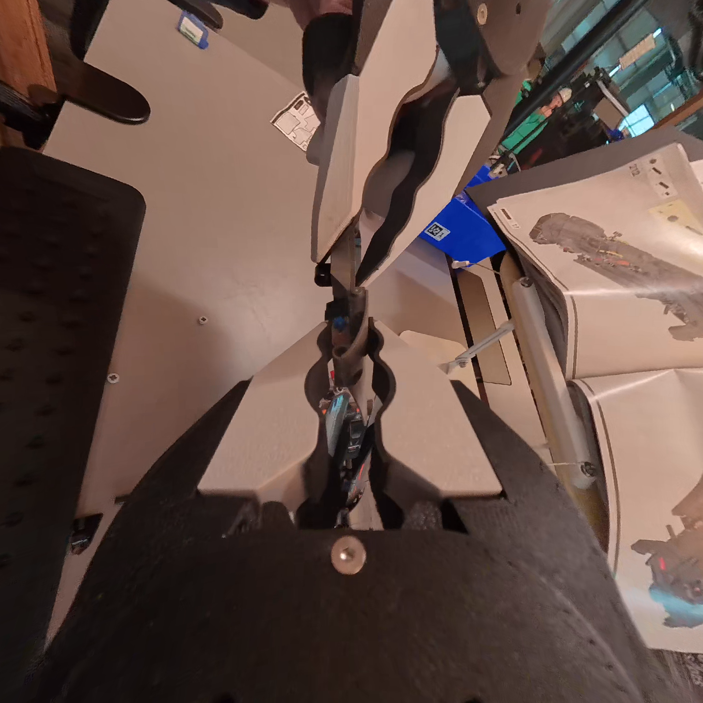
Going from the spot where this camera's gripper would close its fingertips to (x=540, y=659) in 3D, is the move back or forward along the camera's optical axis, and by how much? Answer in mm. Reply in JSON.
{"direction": "back", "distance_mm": 113}

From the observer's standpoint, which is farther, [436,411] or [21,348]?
[21,348]

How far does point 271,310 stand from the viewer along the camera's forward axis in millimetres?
343

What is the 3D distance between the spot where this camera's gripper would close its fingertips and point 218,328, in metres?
0.202

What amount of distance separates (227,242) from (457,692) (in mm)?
383

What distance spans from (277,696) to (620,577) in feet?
1.053

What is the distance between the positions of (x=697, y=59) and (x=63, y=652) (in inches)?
295.85

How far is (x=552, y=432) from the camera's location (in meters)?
0.281

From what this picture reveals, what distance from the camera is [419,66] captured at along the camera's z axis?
0.113 m

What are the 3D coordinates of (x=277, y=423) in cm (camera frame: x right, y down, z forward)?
(-2.0, 1.9, 7.9)

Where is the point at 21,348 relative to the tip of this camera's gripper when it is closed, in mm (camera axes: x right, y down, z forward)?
(-226, 12, 49)

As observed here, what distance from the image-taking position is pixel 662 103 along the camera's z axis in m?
4.375

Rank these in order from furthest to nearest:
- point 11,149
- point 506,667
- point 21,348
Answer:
point 11,149 > point 21,348 > point 506,667

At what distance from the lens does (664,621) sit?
23.4cm

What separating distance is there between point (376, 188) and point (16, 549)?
29.3 centimetres

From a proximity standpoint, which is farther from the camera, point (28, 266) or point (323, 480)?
point (28, 266)

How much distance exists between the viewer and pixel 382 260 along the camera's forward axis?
139 millimetres

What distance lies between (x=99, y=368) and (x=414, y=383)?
25.4 cm

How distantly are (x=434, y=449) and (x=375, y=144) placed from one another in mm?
113

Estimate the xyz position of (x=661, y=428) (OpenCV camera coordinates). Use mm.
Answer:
(248, 62, 236)

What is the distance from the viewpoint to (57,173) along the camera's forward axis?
0.826 ft

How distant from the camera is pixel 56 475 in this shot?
0.192 metres

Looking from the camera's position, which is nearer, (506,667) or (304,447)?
(506,667)

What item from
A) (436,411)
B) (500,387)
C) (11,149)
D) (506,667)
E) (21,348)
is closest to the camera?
(506,667)

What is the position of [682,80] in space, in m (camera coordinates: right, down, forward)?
(4.723, -3.876, 4.211)

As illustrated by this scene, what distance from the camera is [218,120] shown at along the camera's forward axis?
0.400 m

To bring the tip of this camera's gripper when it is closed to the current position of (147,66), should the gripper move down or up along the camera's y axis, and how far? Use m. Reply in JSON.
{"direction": "up", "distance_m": 0.341}
